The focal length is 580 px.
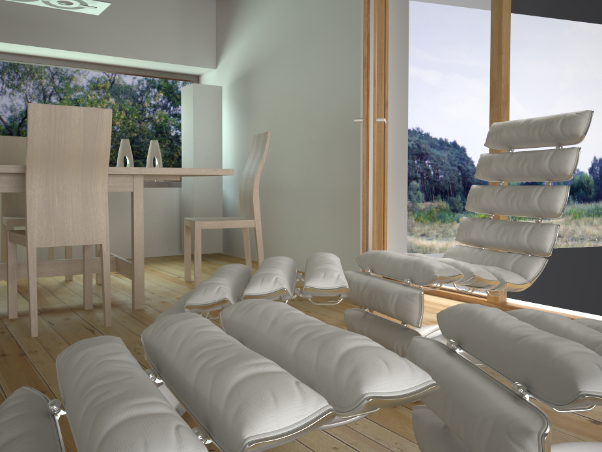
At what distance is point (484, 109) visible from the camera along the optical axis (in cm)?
1892

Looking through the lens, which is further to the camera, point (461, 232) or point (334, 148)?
point (334, 148)

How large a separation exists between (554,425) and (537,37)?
6.61 feet

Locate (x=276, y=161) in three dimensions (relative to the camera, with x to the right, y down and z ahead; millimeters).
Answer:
(-202, -525, 4708)

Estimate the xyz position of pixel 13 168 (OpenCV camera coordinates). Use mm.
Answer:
(-1318, -265, 2654)

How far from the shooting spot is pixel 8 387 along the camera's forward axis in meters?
1.93

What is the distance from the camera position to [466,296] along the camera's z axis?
130 inches

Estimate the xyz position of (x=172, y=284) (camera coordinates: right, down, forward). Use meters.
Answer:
(-0.86, 0.39, 3.86)

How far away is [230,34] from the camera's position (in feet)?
17.3

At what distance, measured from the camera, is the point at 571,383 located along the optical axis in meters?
0.90

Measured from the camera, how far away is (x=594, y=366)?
92 cm

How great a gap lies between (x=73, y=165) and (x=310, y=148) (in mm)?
2023

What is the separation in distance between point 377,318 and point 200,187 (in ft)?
10.2

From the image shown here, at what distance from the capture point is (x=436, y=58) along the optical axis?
1820cm

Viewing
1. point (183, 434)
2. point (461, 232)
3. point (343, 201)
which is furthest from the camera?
point (343, 201)

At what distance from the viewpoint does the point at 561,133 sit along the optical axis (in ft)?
7.63

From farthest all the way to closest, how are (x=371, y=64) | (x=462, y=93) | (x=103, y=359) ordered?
1. (x=462, y=93)
2. (x=371, y=64)
3. (x=103, y=359)

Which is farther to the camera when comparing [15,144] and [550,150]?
[15,144]

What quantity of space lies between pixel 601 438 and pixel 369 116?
1.87 metres

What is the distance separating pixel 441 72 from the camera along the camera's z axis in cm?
1830

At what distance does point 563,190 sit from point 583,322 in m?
0.98

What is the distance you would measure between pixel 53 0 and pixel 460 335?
123 inches

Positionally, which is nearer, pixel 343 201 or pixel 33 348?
pixel 33 348
